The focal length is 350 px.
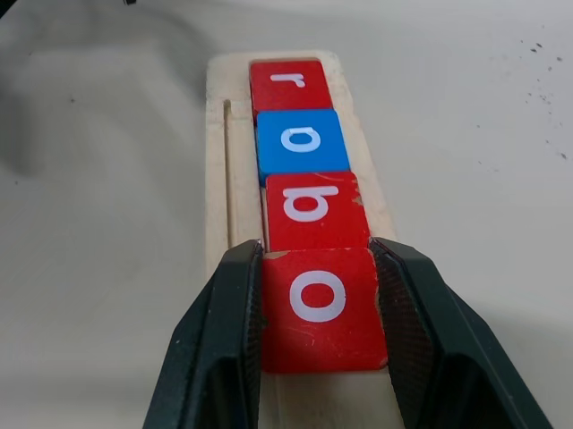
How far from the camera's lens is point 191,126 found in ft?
0.485

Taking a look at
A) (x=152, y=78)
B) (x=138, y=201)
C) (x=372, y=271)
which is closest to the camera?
(x=372, y=271)

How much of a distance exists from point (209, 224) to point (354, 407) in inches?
2.74

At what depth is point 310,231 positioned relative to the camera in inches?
4.06

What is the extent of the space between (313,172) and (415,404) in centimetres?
7.0

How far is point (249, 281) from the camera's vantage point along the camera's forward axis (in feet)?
0.249

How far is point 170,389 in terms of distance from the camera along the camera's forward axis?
0.055m

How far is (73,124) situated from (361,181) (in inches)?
4.75

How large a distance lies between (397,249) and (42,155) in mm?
137

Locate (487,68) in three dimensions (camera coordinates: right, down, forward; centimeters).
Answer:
(10.4, -7.4, 17.7)

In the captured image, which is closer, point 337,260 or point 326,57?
point 337,260

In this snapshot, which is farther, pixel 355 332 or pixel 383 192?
pixel 383 192

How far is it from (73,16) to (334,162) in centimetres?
17.3

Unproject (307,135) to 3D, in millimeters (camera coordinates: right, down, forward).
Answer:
(9, -27, 122)

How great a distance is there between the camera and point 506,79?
0.173 m

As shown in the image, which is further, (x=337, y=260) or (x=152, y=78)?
(x=152, y=78)

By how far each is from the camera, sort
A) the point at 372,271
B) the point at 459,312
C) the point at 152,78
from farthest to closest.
the point at 152,78
the point at 372,271
the point at 459,312

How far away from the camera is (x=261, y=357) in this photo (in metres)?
0.081

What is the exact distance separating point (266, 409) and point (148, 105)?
130mm

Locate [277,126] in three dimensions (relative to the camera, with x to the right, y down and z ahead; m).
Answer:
(-0.001, -0.031, 0.123)

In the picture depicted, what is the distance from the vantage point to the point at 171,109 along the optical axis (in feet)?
0.503

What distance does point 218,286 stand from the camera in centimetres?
7.4

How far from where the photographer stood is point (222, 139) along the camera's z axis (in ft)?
0.445
